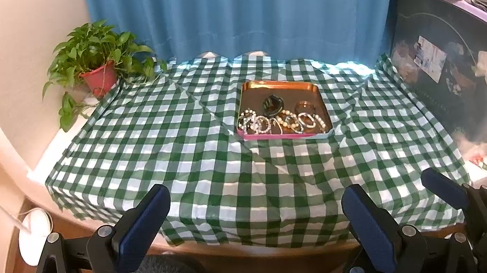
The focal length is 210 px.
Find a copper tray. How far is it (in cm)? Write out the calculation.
Pixel: (293, 92)
Edges: (239, 110), (326, 110)
Size in pixels = 326 - 239 = 87 px
True size: about 26.2 cm
Distance = focal length * true size / size in pixels = 210 * 26.2 / 87 = 63.2 cm
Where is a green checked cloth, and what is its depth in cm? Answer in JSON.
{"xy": [274, 193], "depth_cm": 41.6}
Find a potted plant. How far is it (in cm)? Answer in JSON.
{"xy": [96, 55], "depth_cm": 56.6}
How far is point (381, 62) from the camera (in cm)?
81.3
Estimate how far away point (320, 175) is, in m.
0.445
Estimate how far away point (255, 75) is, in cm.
76.6
